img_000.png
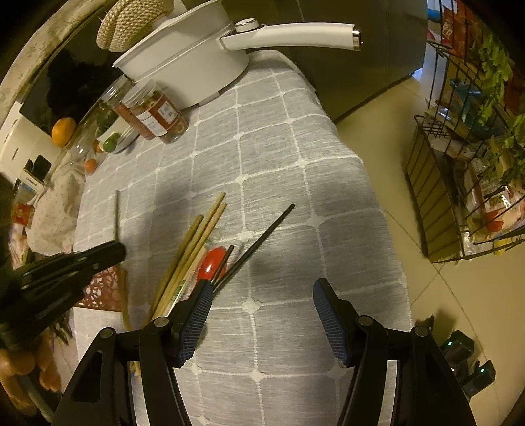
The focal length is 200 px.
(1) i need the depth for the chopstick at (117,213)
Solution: 29.1 centimetres
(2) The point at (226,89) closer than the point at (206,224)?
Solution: No
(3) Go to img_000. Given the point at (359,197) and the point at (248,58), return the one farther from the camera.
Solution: The point at (248,58)
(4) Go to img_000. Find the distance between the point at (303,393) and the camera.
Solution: 13.4 centimetres
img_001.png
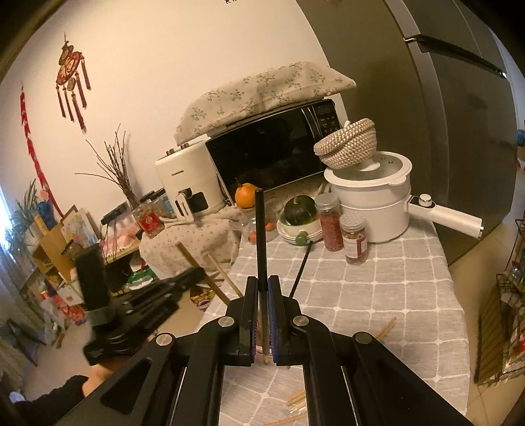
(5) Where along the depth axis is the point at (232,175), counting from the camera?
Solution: 64.9 centimetres
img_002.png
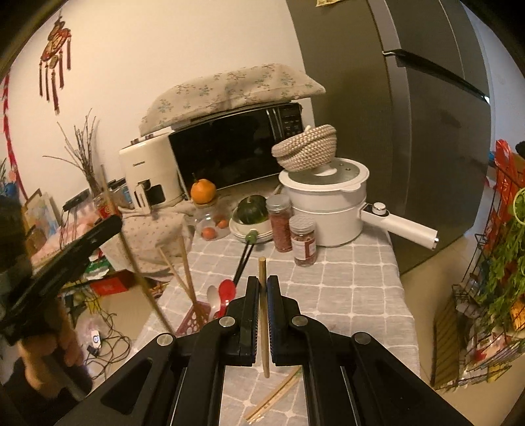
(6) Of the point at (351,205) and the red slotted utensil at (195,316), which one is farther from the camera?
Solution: The point at (351,205)
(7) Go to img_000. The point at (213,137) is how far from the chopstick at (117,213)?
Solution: 21.7 centimetres
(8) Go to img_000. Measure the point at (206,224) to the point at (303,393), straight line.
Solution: 20.1 centimetres
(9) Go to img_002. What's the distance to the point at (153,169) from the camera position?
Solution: 64.6 centimetres
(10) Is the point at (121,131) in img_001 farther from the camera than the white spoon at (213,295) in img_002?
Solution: Yes
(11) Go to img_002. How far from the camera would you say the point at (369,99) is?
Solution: 45.8 centimetres
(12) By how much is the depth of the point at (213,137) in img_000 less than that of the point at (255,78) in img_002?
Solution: 22.1 centimetres
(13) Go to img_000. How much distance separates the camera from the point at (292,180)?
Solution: 20.5 centimetres
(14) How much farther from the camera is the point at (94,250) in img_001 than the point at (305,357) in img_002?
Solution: 7.0 centimetres
